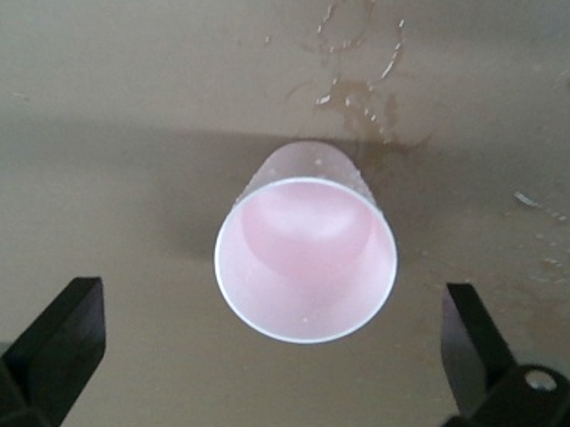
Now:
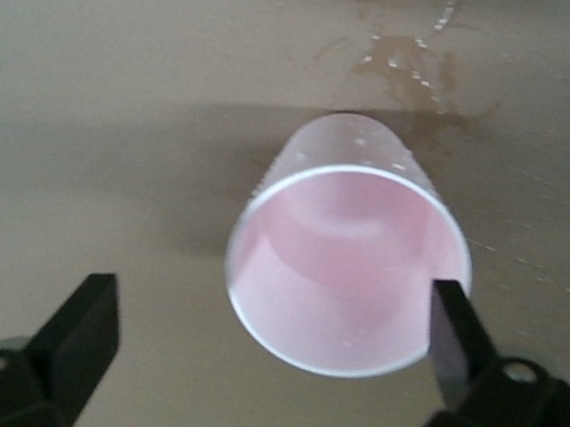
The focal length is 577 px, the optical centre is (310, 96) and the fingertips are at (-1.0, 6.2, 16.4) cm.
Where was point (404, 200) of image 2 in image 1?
[354, 212]
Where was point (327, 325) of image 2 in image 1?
[290, 306]
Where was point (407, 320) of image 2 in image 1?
[352, 303]
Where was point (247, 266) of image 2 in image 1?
[229, 259]
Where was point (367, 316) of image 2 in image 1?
[321, 300]
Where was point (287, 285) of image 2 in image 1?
[259, 275]
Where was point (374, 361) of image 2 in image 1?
[326, 331]
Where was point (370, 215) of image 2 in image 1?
[326, 223]
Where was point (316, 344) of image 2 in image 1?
[282, 320]
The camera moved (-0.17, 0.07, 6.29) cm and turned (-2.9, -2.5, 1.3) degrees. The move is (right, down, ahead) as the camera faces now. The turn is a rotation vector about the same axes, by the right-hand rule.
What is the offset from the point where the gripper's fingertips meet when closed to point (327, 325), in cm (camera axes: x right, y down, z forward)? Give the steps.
Match in image 1: (290, 306)
Lens distortion: small
With the camera's turn undone = (290, 306) rotated by (2.9, 2.5, -1.3) degrees = (320, 274)
Parallax in y = 274 − 325 = -51 px
Pixels from centre = 274 − 96 = 178 px
Depth = (focal length × move down − pixels from centre × move ahead) / parallax = (577 × 0.07 − 178 × 6.29) / (-51) = (40.39 − 1119.62) / (-51) = -1079.23 / (-51) = 21.2 cm
Right of the camera = (x − centre x) × depth / focal length = (327 − 310) × 21.2 / 577 = 0.6 cm
Down from the camera = (y − centre y) × depth / focal length = (325 − 96) × 21.2 / 577 = 8.4 cm
Offset = (right, down, depth) − fingertips = (0.6, 8.4, 21.2) − (-1.0, 6.2, 16.4) = (1.6, 2.2, 4.8) cm
Between the fingers? no
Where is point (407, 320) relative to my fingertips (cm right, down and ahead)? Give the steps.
Match in image 1: (352, 303)
Lens distortion: small
With the camera's turn undone = (352, 303) rotated by (2.9, 2.5, -1.3) degrees = (381, 270)
Parallax in y = 270 − 320 = -50 px
Pixels from centre = 270 − 96 = 174 px
Depth = (focal length × move down − pixels from centre × move ahead) / parallax = (577 × 0.07 − 174 × 6.29) / (-50) = (40.39 − 1094.46) / (-50) = -1054.07 / (-50) = 21.1 cm
Right of the camera = (x − centre x) × depth / focal length = (407 − 310) × 21.1 / 577 = 3.5 cm
Down from the camera = (y − centre y) × depth / focal length = (320 − 96) × 21.1 / 577 = 8.2 cm
Offset = (right, down, depth) − fingertips = (3.5, 8.2, 21.1) − (-1.0, 6.2, 16.4) = (4.5, 2.0, 4.7) cm
Between the fingers? no
